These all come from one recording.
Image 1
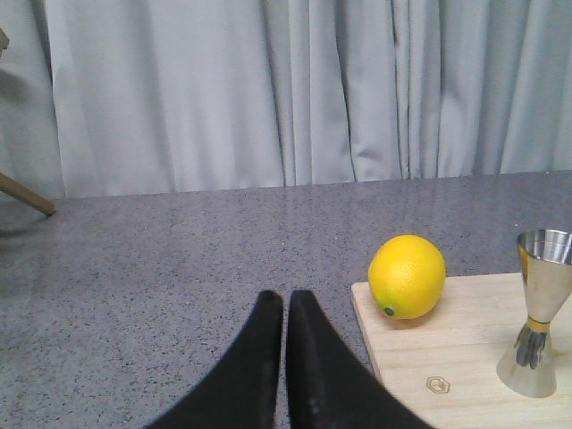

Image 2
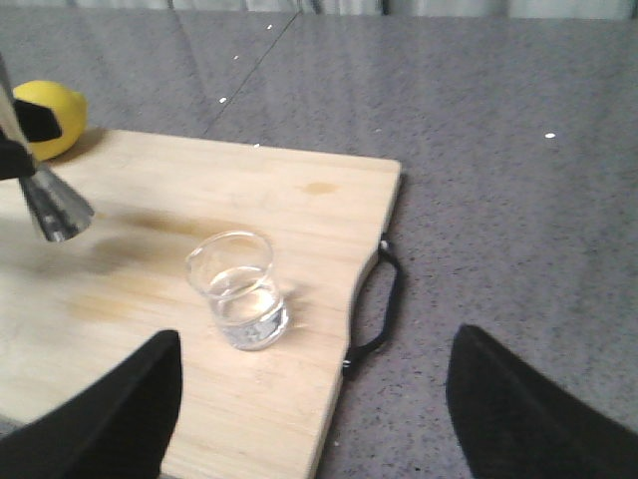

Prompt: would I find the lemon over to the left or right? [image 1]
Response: right

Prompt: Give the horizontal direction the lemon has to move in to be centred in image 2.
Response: right

